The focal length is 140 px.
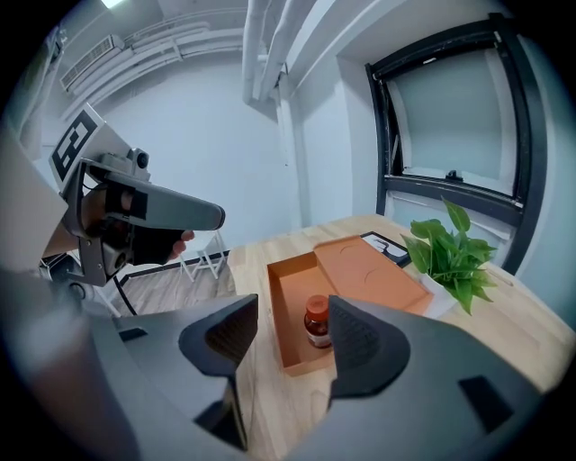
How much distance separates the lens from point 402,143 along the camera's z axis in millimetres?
745

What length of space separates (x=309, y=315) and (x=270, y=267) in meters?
0.197

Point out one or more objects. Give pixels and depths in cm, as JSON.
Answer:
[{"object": "open orange box", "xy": [290, 298], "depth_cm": 29.2}, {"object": "lid", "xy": [373, 271], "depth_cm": 24.0}, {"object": "small bottle", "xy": [315, 321], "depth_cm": 15.5}]

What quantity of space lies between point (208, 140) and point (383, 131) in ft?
6.032

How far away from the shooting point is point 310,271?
0.365 meters

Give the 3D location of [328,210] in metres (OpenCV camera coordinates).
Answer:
(0.361, -0.184, 1.239)

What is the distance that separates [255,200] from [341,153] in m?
1.235

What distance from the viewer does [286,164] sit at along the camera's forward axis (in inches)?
53.42

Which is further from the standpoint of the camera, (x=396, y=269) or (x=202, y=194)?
(x=202, y=194)

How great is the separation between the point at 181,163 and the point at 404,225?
2419 mm

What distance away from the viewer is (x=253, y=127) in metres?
1.463

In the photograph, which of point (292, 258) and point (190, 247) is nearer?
point (292, 258)

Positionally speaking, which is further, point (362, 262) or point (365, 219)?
point (365, 219)

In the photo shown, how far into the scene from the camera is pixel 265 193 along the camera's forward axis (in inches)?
69.36

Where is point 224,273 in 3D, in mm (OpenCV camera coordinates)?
(-780, 522, 1503)

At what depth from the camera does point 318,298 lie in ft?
0.539

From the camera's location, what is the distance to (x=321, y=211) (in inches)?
54.28

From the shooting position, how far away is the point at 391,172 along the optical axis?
80.7 cm
